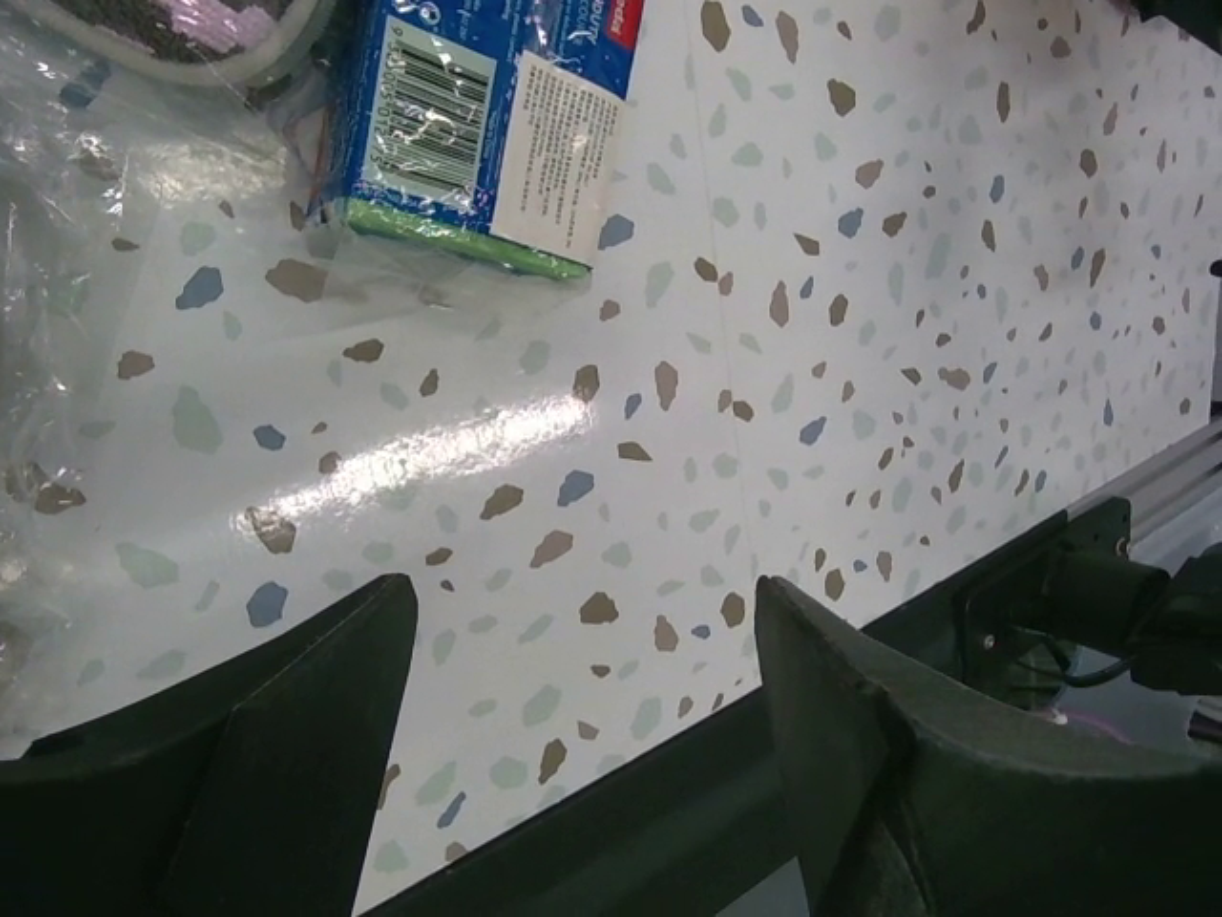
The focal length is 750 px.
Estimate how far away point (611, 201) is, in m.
0.29
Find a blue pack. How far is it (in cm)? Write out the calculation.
Pixel: (478, 115)
Edges: (339, 90), (615, 142)
Apparent size = √((615 − 339)² + (142 − 90)²) = 281 px
Physical size ≈ 7.5 cm
Depth = focal length × physical size ÷ apparent size = 750 × 7.5 ÷ 281 = 20.0 cm
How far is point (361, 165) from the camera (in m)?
0.18
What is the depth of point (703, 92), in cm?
30.3
